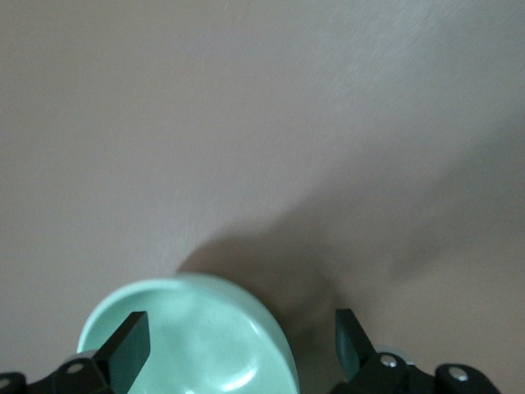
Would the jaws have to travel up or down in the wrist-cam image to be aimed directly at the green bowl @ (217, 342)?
Down

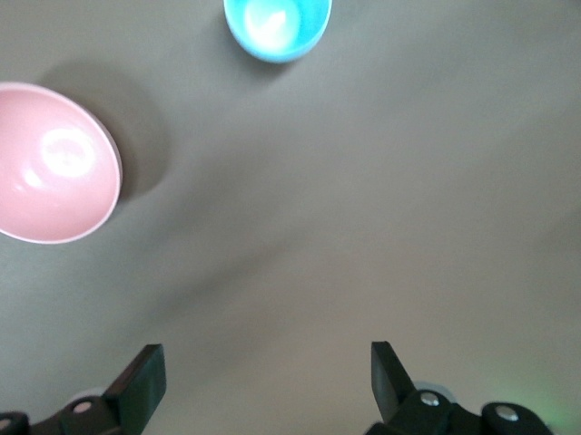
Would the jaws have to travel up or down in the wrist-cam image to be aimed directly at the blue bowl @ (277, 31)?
Up

